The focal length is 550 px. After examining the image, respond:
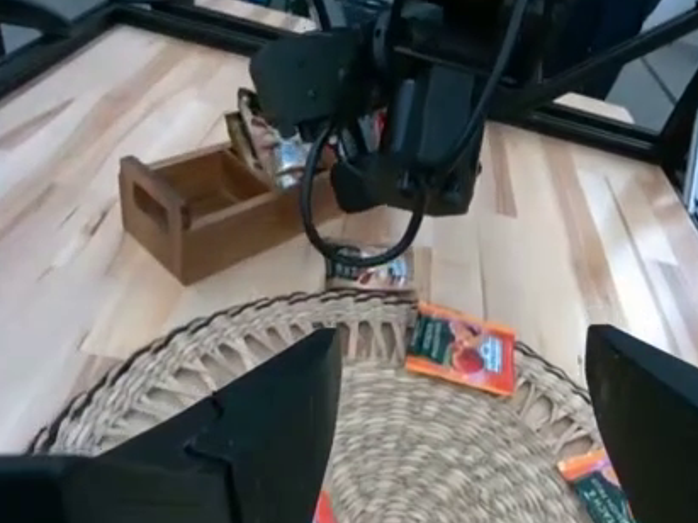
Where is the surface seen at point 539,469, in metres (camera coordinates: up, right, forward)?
(-0.126, 0.115, 0.321)

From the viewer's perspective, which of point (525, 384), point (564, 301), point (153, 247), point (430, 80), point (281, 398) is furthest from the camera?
point (564, 301)

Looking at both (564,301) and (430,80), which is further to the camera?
(564,301)

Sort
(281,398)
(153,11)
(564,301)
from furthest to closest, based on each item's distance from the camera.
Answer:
(153,11) → (564,301) → (281,398)

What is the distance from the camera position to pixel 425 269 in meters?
0.455

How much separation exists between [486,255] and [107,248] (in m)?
0.301

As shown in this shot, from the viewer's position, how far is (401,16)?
27.1 cm

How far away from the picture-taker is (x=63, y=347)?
1.126 feet

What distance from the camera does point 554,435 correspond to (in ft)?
1.124

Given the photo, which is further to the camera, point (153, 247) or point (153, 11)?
point (153, 11)

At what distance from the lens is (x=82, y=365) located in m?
0.335

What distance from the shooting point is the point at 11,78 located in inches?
21.17

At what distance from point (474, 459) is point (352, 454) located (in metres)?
0.073

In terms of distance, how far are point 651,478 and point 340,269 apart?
357 mm

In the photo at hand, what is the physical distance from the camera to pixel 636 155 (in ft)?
2.326

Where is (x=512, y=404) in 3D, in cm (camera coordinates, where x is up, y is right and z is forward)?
(-9.5, 10.9, 35.6)

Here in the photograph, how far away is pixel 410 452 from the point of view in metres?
0.318

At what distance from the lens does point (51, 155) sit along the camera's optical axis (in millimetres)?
480

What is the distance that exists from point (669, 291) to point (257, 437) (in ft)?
1.756

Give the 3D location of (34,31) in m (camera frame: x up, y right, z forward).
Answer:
(0.234, -0.316, 0.598)

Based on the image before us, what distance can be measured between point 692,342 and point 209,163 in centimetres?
43.0

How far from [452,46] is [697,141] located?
1.739 feet

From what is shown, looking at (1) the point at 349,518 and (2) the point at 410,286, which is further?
(2) the point at 410,286
